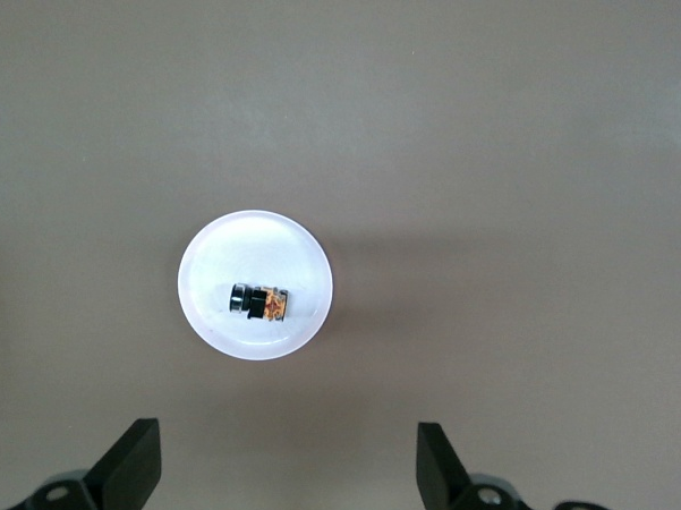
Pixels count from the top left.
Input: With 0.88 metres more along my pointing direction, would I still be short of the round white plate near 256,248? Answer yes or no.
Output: no
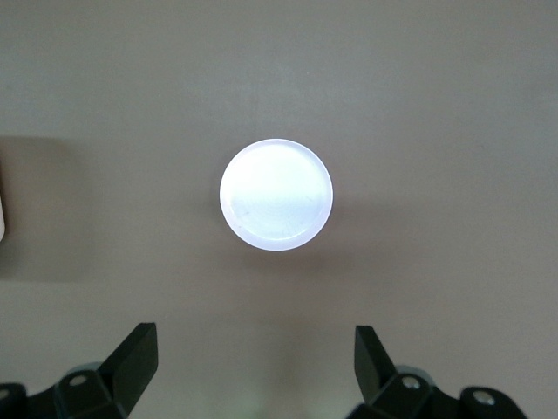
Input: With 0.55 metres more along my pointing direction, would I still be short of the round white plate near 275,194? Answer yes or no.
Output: no
